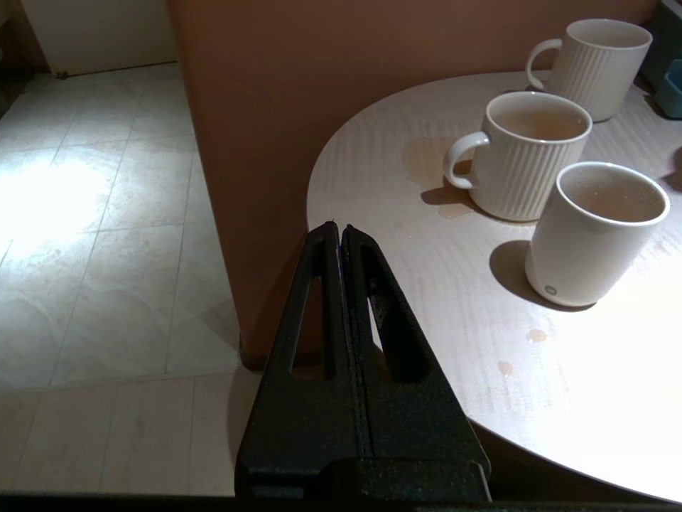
Seen from the camera, which is farther off, the cup at (594, 234) or the surface at (669, 244)? surface at (669, 244)
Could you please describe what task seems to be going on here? The gripper may be about to pick up or move one of the cups on the table, though it isn't holding anything yet.
Which of the two, the surface at (526, 208) or the surface at (335, 148), is further from the camera? surface at (335, 148)
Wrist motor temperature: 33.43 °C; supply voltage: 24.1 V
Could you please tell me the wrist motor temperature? The wrist motor temperature is 33.43 °C.
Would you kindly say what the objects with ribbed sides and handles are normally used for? Drinking hot beverages.
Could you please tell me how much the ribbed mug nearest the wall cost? Sorry, I can't tell from a photo.
